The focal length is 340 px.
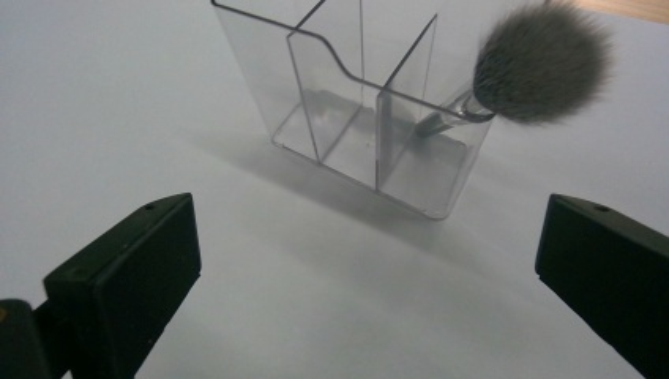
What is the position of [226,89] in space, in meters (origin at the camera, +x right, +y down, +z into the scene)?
(-0.084, -0.078, 0.268)

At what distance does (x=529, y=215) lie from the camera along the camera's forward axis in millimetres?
192

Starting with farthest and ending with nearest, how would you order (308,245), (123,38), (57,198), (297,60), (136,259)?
1. (123,38)
2. (57,198)
3. (308,245)
4. (297,60)
5. (136,259)

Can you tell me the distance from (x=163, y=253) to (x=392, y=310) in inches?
5.07

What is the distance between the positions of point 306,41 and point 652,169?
212mm

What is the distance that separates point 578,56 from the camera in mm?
75

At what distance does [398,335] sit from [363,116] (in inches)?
4.22

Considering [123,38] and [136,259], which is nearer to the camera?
[136,259]

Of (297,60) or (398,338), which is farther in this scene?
(398,338)

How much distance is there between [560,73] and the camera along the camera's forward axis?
2.96 inches

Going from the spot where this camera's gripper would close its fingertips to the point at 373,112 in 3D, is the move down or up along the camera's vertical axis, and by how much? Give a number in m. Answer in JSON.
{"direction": "up", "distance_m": 0.039}

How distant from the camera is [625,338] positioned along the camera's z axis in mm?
69

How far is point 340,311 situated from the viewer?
17.7 cm

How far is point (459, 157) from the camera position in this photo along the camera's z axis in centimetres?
14.3

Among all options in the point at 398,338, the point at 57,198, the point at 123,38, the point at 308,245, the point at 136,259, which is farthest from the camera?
the point at 123,38

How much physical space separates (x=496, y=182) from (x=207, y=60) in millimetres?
243

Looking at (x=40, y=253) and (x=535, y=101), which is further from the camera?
(x=40, y=253)

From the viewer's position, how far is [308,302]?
0.18m

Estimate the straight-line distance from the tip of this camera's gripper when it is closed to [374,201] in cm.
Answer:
9.6

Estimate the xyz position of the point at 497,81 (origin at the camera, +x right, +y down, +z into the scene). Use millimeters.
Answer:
(38, -25, 79)

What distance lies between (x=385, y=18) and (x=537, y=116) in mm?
170

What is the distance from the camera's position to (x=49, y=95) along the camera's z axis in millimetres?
286

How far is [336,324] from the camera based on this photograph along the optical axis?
17.4 centimetres

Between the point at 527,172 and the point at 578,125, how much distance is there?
0.05m

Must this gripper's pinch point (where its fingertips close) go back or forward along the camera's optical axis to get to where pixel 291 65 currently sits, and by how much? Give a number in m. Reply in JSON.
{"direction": "forward", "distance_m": 0.039}

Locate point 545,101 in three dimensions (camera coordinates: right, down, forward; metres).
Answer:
(0.047, -0.020, 0.076)

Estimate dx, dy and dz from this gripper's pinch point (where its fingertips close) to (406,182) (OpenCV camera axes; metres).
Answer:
(0.029, -0.010, 0.069)
